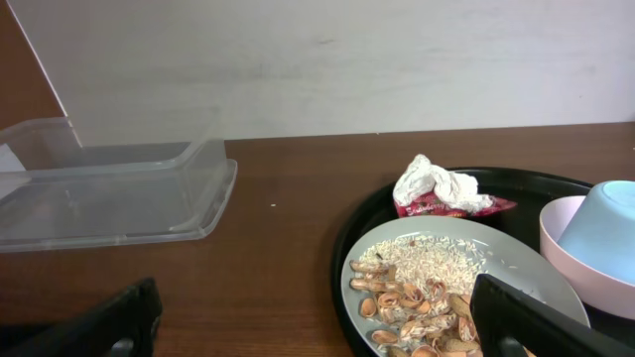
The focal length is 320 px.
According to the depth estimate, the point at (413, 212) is 38.1 centimeters from the camera.
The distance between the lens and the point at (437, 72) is 56.3 centimeters.
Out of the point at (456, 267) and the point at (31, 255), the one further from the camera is the point at (31, 255).
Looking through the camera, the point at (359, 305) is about 27.8 centimeters away.
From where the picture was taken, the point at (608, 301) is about 25.2 centimeters away.
